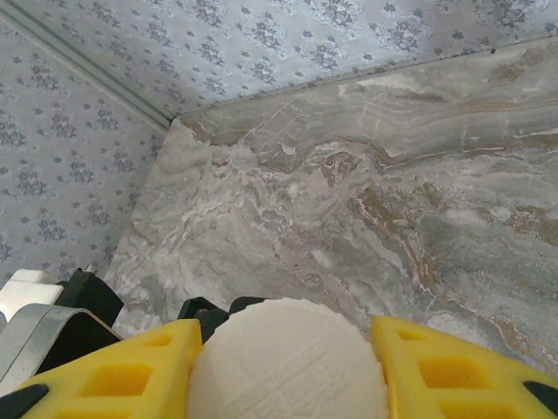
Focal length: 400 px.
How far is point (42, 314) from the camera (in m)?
0.12
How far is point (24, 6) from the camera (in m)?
0.65
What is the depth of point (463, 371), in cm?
7.1
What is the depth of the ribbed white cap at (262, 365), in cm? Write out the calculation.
Real span ≈ 3.5 cm
Edges: (194, 365), (380, 365)
Span in pixels = 380 − 194 = 186 px
Depth = focal length × real span ÷ span in pixels = 400 × 3.5 ÷ 186 = 7.5 cm
